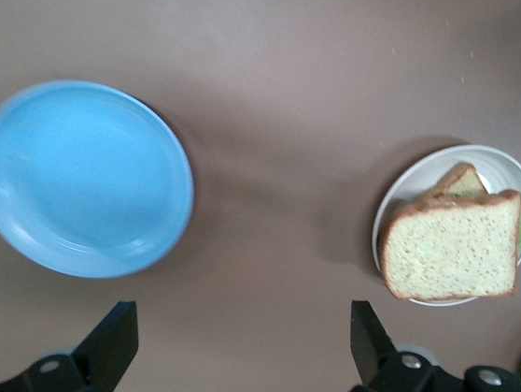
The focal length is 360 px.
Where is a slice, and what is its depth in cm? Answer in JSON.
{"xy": [446, 247], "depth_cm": 41.2}
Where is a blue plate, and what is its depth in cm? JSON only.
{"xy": [83, 177], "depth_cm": 37.2}
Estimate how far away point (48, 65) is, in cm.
34.4
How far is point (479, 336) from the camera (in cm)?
49.9
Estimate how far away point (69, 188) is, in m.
0.37
